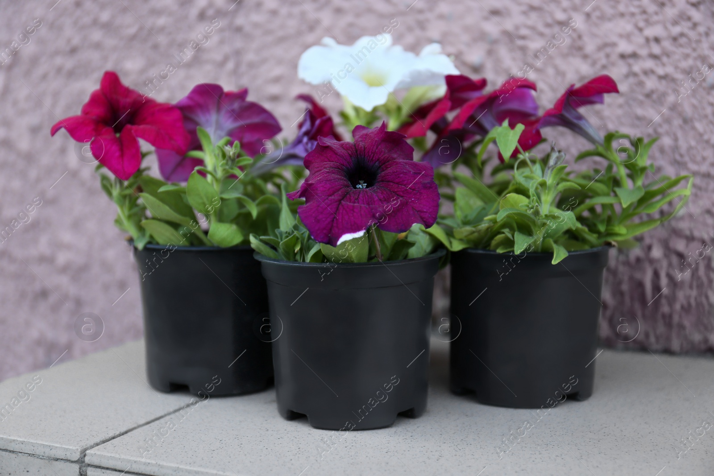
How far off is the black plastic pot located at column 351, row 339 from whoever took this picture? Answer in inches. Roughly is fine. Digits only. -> 18
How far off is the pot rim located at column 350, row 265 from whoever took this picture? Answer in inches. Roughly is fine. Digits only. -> 18
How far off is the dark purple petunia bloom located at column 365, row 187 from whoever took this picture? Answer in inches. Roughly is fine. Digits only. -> 18
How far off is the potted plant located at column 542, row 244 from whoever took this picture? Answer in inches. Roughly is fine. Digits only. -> 19
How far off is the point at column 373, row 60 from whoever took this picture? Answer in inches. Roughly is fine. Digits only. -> 22
